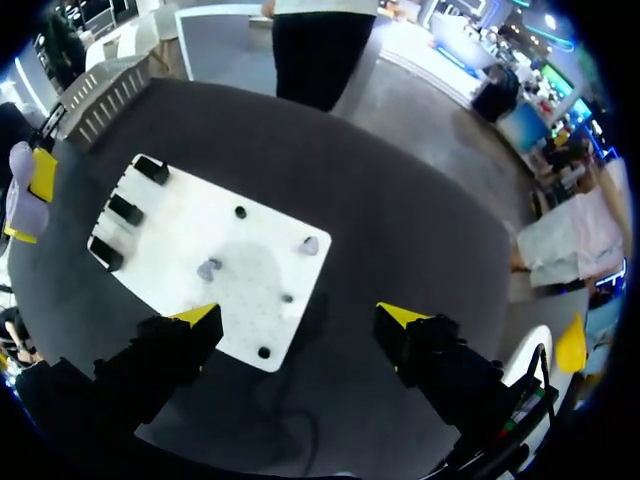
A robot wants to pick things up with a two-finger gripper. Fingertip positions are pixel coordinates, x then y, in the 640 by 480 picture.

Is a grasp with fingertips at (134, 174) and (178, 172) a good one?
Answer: Yes

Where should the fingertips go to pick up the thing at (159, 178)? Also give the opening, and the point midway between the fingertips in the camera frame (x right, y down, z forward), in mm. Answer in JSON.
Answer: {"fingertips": [[146, 187], [163, 160]], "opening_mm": 43, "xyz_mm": [-195, -76, 211]}

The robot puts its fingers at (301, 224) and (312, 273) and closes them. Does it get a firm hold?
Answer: Yes

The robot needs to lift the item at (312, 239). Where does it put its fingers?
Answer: [[291, 238], [324, 259]]

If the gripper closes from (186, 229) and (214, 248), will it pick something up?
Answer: No

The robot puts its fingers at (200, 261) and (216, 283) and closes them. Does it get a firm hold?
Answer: Yes

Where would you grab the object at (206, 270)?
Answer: [[195, 264], [221, 276]]

